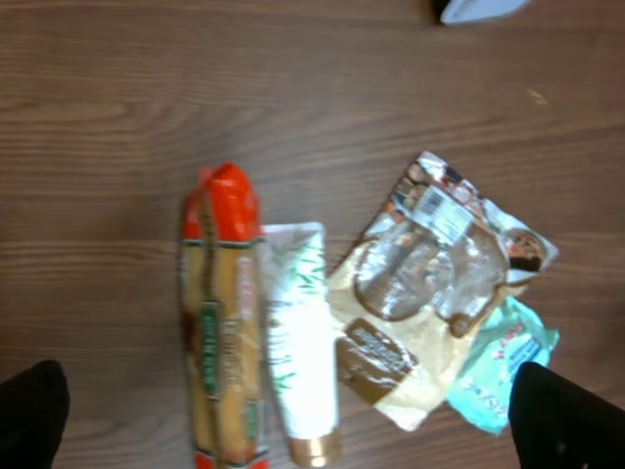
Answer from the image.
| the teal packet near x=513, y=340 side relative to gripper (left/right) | Right. |
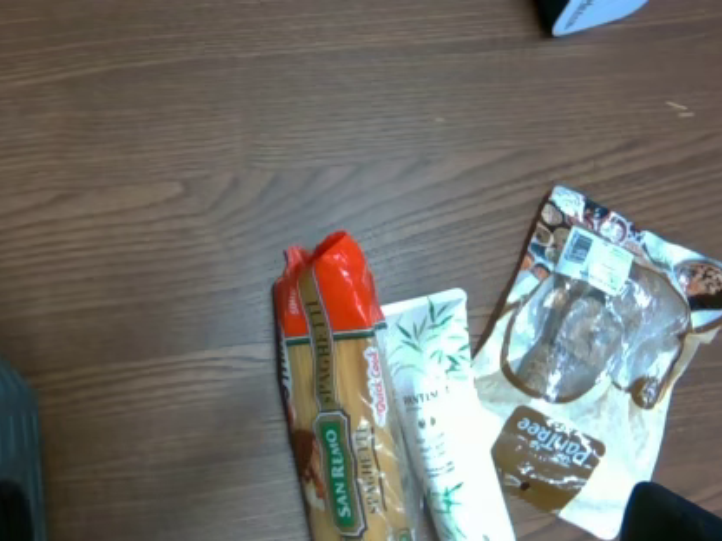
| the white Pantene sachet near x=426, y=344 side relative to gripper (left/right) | Right. |
